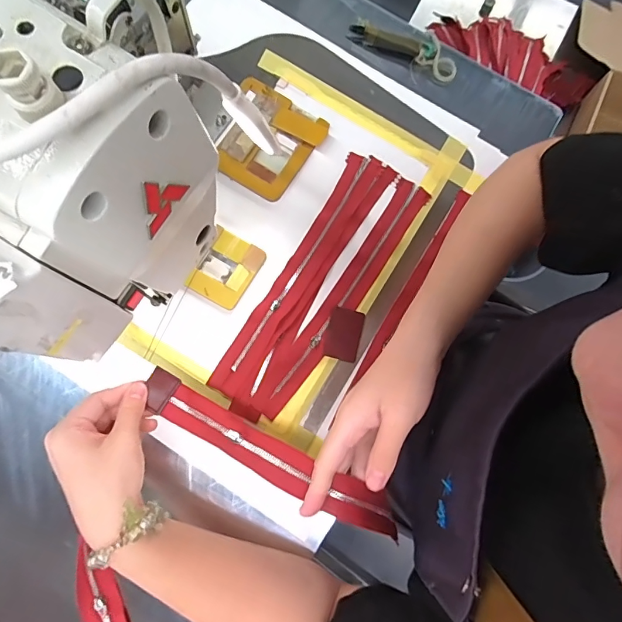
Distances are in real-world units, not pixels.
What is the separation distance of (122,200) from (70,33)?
75 mm

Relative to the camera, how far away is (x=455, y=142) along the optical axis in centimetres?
48.6

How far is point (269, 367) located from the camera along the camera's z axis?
42.2 centimetres

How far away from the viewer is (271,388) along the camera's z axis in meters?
0.418

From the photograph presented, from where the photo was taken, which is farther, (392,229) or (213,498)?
(392,229)

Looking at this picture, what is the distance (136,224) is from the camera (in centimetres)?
22.8

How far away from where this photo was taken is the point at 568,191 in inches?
13.64

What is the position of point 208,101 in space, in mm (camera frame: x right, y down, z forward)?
(-110, -226, 460)

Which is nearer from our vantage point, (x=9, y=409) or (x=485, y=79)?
(x=9, y=409)

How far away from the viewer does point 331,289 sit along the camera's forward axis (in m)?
0.439

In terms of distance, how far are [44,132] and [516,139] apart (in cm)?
48.4

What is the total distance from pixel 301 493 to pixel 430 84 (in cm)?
46.1

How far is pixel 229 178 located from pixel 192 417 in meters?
0.252

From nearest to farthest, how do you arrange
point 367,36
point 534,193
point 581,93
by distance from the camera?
point 534,193 → point 367,36 → point 581,93

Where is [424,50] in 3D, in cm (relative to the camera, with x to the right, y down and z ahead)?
(13.3, -30.5, 50.1)

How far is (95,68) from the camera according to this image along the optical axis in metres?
0.187

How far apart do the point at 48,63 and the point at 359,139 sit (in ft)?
1.139

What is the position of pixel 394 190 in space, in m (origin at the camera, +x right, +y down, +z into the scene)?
(0.091, -0.131, 0.465)

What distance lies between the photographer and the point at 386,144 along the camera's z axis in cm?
47.7

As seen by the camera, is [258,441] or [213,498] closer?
[258,441]

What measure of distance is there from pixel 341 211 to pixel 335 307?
4.24 inches

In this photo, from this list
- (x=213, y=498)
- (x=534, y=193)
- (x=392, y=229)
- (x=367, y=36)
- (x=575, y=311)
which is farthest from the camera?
(x=367, y=36)

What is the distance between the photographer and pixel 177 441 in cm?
41.1
